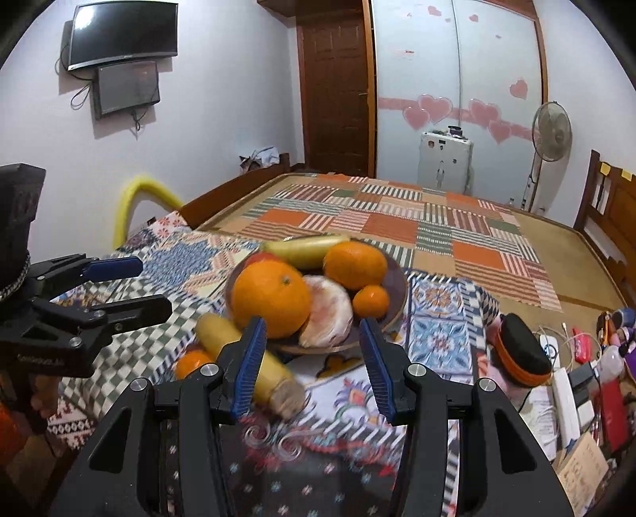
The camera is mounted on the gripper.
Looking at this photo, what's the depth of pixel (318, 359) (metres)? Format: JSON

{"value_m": 0.21}

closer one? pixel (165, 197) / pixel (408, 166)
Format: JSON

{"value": "pixel (165, 197)"}

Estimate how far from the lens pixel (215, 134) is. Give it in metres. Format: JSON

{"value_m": 1.56}

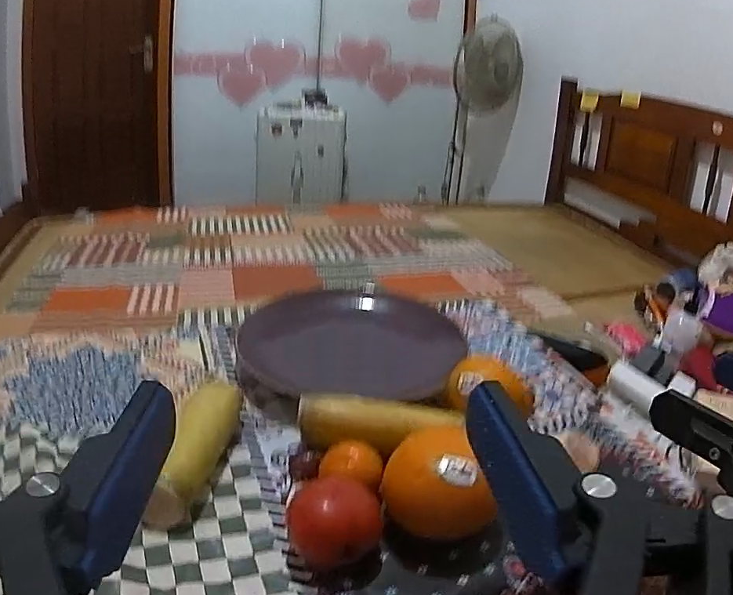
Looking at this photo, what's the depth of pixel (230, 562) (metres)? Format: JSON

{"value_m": 0.22}

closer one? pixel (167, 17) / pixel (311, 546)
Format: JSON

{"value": "pixel (311, 546)"}

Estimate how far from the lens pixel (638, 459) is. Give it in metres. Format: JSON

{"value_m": 0.31}

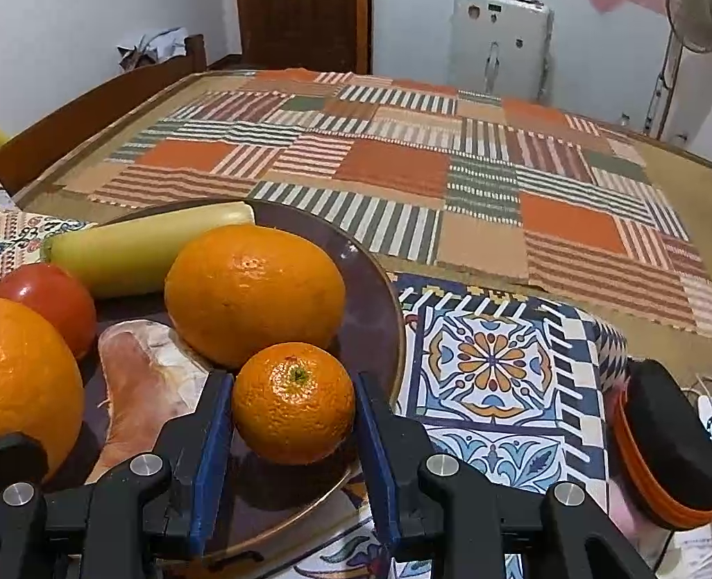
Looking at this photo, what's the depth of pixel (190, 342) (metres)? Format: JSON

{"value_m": 0.14}

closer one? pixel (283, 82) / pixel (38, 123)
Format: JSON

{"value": "pixel (38, 123)"}

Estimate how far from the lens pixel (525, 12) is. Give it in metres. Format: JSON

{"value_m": 1.20}

